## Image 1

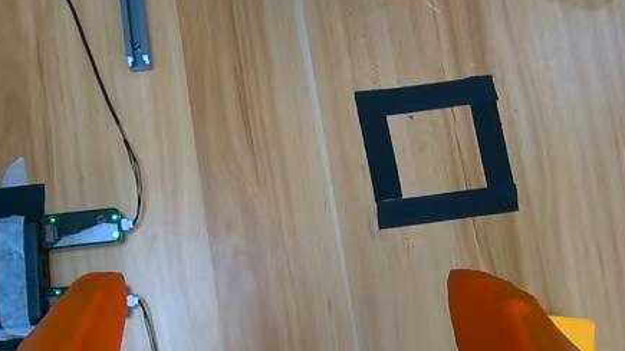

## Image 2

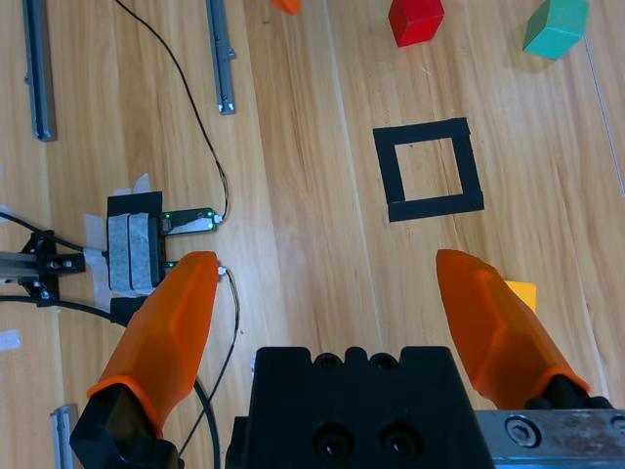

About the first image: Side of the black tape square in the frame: right.
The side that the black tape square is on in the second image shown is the right.
